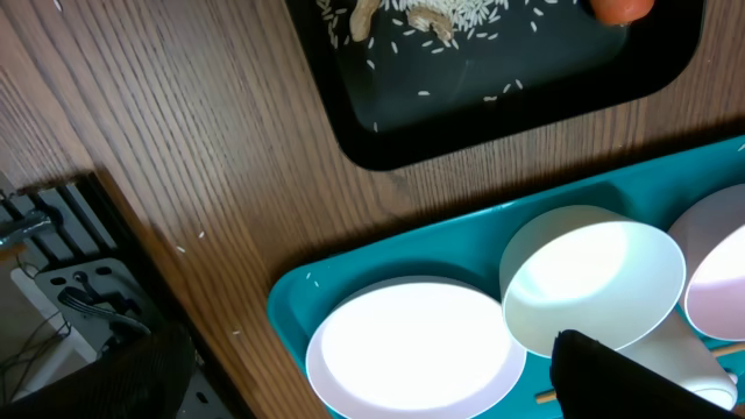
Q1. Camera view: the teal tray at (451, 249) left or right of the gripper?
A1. right

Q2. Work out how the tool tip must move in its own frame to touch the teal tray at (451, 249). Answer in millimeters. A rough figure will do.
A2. 59 right; 82 down; 176 forward

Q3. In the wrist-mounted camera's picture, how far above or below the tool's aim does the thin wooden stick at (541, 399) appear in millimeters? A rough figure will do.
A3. 263 down

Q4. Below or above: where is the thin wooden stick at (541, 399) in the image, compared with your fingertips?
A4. below

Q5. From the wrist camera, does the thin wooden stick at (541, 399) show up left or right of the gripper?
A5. right

